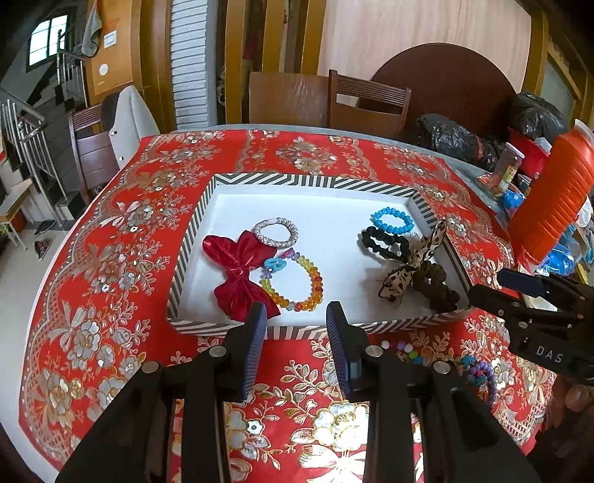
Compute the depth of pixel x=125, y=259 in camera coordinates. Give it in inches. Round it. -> roughly 9 inches
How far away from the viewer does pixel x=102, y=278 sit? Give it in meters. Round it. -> roughly 0.21 meters
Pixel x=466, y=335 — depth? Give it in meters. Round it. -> roughly 0.21 meters
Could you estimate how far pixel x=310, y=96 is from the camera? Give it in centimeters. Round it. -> roughly 83 centimeters
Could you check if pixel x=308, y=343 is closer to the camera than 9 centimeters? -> nope
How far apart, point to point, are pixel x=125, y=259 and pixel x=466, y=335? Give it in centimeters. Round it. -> roughly 45 centimeters
